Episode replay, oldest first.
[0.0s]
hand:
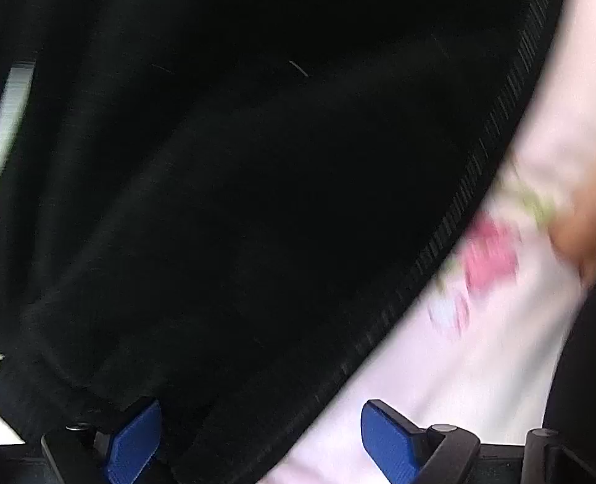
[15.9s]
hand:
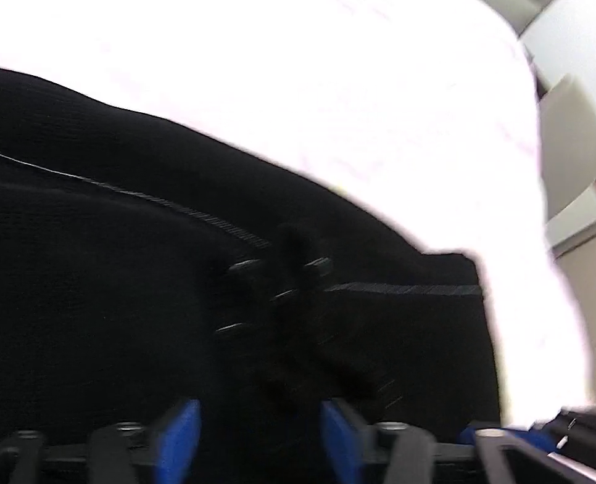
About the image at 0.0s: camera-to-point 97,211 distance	16 centimetres
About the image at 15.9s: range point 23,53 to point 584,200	179 centimetres
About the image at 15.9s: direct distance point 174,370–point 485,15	109 centimetres
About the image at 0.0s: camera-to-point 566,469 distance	8 centimetres
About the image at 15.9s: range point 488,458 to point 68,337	16 centimetres
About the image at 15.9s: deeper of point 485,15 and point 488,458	point 485,15
